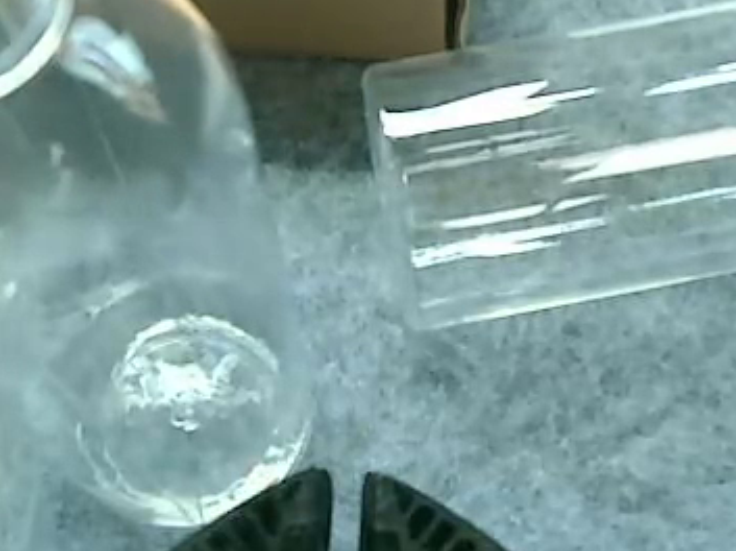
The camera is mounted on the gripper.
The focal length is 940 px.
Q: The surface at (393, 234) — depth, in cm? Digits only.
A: 16.9
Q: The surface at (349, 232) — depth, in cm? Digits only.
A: 17.0
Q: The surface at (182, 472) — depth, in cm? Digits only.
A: 15.7
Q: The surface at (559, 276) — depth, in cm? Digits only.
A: 16.4
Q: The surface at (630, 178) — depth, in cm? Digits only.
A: 17.0
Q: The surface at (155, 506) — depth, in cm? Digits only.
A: 15.6
